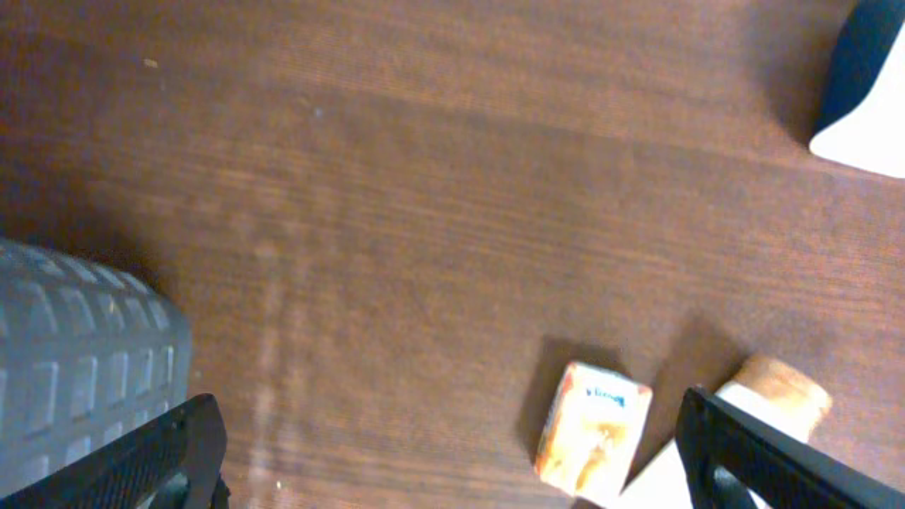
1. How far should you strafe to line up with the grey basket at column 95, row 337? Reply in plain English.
The arm's lateral step to align the jaws with the grey basket at column 95, row 337 is 162 millimetres to the left.
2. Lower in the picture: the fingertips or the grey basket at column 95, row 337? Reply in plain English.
The fingertips are lower in the picture.
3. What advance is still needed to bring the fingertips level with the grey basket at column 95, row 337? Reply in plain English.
Looking down the gripper's axis, the fingertips are behind the grey basket at column 95, row 337 by 98 millimetres.
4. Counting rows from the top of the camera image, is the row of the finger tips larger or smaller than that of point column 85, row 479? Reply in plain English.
The row number is smaller for the finger tips.
